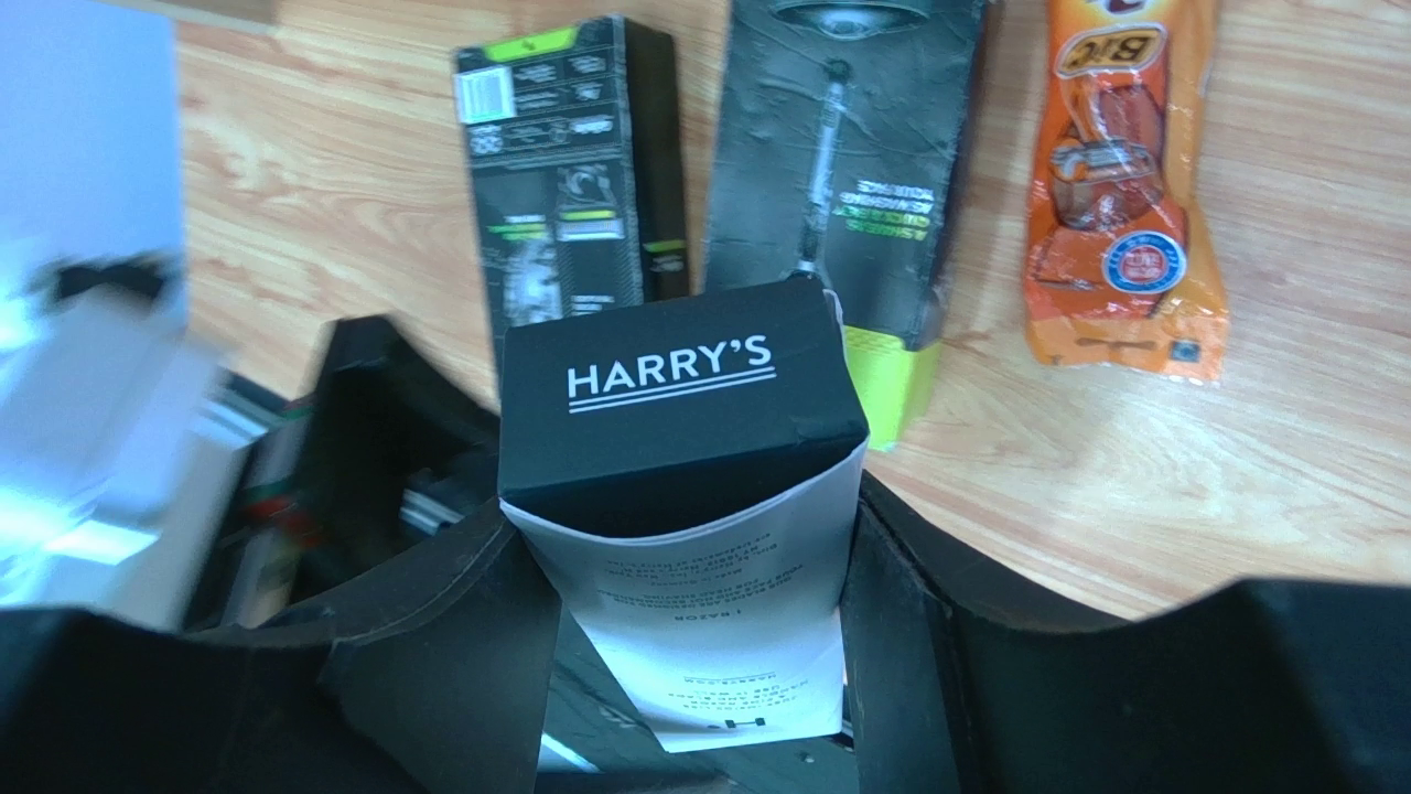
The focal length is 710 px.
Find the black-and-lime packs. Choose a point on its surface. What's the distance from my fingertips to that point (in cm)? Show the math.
Where the fingertips would meet: pixel (693, 476), depth ≈ 14.9 cm
Black-and-lime packs: pixel (572, 182), depth ≈ 33.2 cm
Ahead = object depth − fingertip depth = 33.2 − 14.9 = 18.3 cm
Right of the fingertips ≈ -5.7 cm
Down from the fingertips ≈ -11.6 cm
Straight-line distance = √(ahead² + right² + down²) = √(18.3² + (-5.7)² + (-11.6)²) = 22.4 cm
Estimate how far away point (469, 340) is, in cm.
45.9
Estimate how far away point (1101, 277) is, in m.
0.269
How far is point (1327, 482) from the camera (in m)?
0.274
